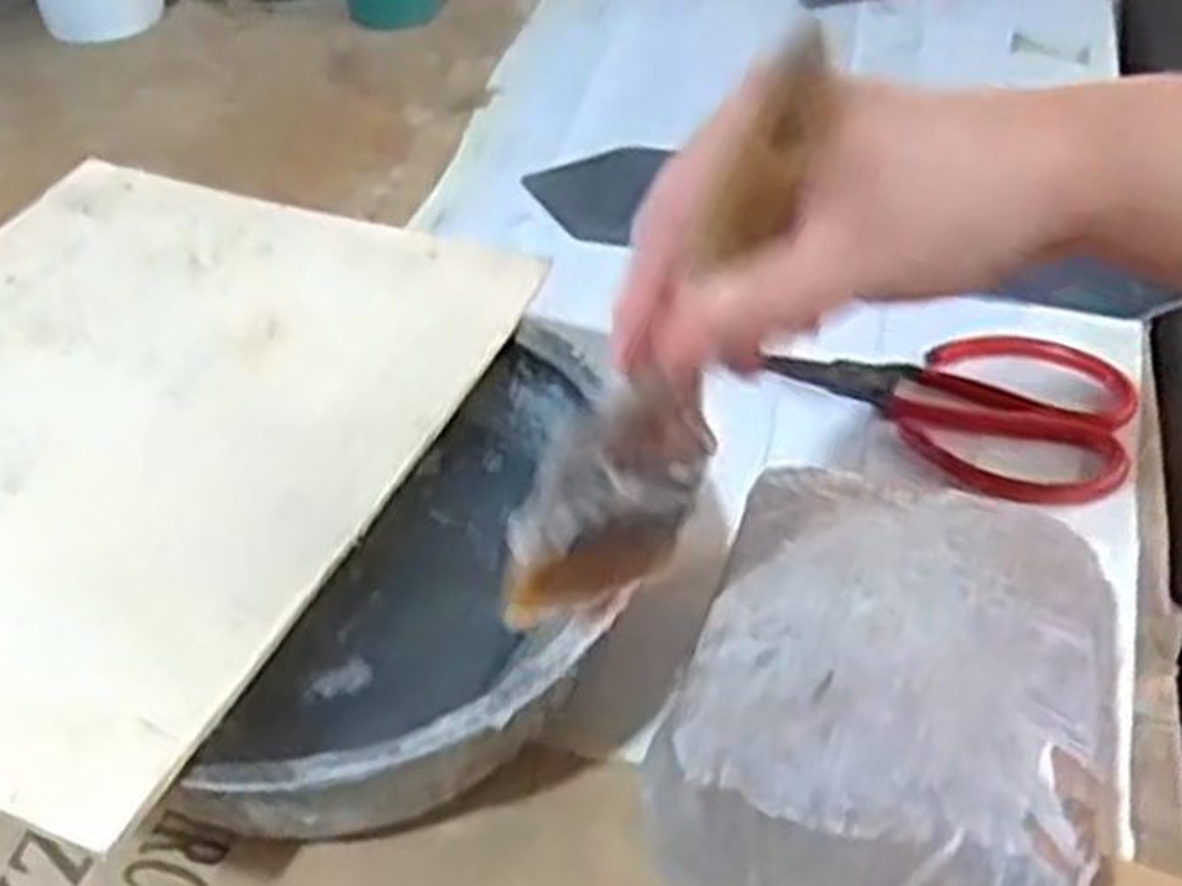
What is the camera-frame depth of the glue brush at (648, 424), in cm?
35.5
